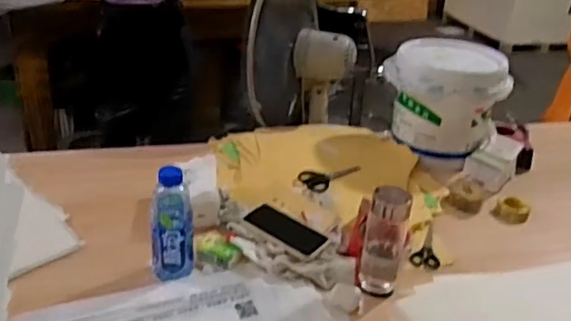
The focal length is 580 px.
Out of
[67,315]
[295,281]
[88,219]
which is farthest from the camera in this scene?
[88,219]

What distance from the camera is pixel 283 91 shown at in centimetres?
148.4

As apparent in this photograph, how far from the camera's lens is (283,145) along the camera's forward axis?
4.387 feet

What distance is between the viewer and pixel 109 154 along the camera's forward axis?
1195mm

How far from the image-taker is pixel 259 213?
1112mm

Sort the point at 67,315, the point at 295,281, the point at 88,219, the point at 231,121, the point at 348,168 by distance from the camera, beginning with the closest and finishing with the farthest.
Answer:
the point at 67,315 < the point at 295,281 < the point at 88,219 < the point at 348,168 < the point at 231,121

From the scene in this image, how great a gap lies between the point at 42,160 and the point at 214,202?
0.363m

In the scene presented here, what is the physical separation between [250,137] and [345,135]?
0.224m

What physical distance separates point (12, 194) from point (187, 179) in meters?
0.503

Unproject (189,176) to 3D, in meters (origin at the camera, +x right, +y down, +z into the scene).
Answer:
(-0.186, 0.031, 1.123)

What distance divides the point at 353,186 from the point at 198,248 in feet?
1.222

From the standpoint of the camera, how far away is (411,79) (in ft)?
4.251

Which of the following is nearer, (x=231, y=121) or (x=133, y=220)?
(x=133, y=220)

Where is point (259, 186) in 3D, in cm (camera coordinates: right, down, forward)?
(-5.3, 5.3, 119.6)

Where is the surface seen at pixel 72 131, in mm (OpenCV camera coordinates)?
(-994, -135, 2652)

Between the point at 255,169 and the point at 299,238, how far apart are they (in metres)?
0.258

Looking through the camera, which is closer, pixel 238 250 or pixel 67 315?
pixel 67 315

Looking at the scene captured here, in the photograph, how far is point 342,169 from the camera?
1257mm

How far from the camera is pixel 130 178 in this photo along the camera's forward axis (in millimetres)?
1192

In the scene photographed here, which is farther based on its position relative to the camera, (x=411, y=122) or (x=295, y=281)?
(x=411, y=122)

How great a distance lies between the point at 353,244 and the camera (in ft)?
3.545

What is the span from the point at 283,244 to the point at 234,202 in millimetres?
165

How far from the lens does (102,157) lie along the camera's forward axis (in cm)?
118.5
